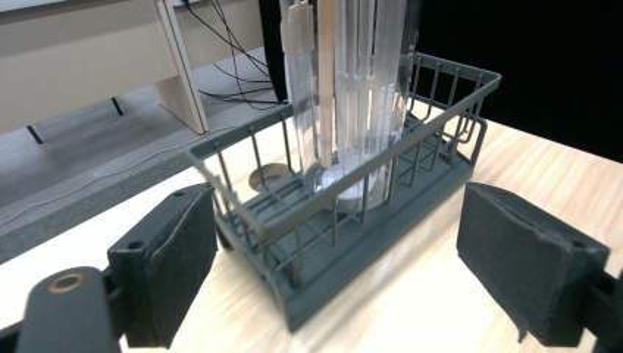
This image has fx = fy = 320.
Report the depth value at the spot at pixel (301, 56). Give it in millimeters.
I'd say 172 millimeters.

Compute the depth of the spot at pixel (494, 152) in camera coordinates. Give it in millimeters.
Around 354 millimeters.

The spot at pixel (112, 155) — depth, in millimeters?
1565 millimeters from the camera.

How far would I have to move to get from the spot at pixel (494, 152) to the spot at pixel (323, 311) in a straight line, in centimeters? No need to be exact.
That's roughly 26 centimeters.

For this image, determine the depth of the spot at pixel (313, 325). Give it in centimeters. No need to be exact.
The spot at pixel (313, 325) sits about 22 centimeters away.

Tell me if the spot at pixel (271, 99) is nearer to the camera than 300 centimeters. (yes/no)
yes

